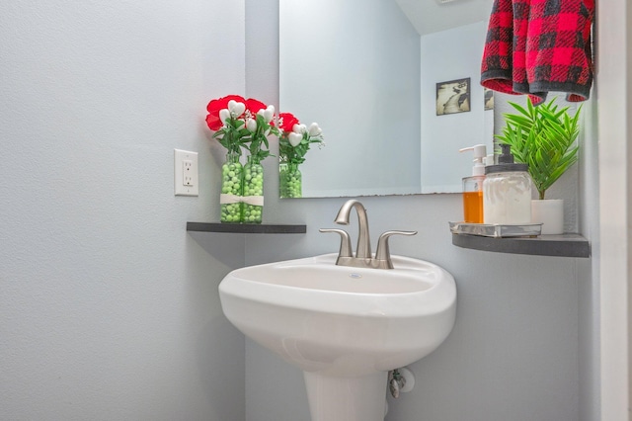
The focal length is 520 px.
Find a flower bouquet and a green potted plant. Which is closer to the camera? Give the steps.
Flower bouquet: pixel (235, 138), depth ≈ 131.6 cm
Green potted plant: pixel (543, 153), depth ≈ 102.4 cm
Depths: 102.4 < 131.6
Closer to the camera: green potted plant
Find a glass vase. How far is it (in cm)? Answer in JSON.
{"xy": [231, 189], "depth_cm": 131.9}
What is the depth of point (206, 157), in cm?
136.6
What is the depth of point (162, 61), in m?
1.250
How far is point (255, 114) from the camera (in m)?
1.326
